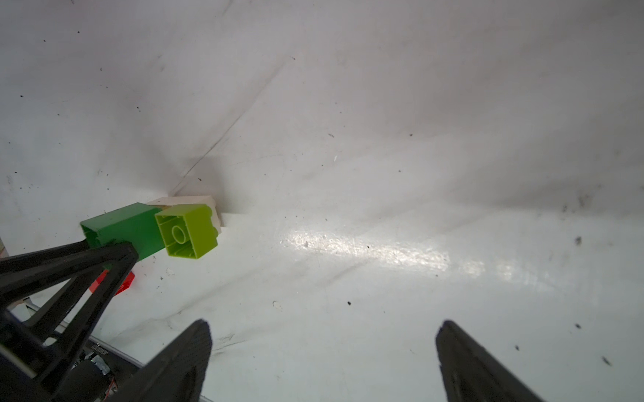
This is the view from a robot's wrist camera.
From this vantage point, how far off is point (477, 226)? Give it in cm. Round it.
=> 13 cm.
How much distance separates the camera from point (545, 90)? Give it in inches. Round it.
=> Roughly 4 in from the viewpoint.
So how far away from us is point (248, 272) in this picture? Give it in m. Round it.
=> Estimated at 0.22 m.
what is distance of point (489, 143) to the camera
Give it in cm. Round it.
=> Estimated at 12 cm.
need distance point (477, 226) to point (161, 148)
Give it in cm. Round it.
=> Around 24 cm, point to point.
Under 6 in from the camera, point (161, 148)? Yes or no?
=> no
